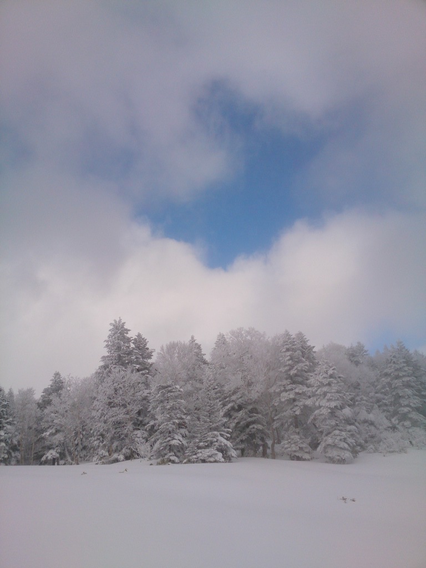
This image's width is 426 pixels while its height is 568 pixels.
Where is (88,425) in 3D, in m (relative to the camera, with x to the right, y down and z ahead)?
(-12.39, 14.04, 31.44)

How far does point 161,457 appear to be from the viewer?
21.2 metres

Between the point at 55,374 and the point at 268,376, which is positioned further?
the point at 55,374

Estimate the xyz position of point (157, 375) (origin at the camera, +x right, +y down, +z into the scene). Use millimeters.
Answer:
(-4616, 7602, 26172)

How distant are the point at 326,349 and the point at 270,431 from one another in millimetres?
11336

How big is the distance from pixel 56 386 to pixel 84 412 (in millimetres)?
11329

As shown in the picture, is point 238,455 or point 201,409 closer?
point 201,409

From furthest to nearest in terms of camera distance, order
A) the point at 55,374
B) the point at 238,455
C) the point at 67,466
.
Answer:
the point at 55,374 > the point at 238,455 > the point at 67,466

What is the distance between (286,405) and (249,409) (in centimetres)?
306

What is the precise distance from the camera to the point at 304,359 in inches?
1091

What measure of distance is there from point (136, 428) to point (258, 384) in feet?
37.7

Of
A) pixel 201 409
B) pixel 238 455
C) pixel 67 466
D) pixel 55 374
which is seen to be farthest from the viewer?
pixel 55 374

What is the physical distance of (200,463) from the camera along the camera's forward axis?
18.0 metres

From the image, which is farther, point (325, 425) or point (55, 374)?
point (55, 374)

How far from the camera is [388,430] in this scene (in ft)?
90.4

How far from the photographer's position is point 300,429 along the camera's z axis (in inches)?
1072

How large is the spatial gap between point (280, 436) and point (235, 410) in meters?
8.31

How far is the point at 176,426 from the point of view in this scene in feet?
73.2

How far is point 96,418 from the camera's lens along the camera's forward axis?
2764 centimetres

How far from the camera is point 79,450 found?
34.4 metres

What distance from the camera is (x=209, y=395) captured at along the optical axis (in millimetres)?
22906

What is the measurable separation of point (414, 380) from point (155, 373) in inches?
813

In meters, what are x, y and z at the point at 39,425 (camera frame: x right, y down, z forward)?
(-19.53, 15.92, 35.50)
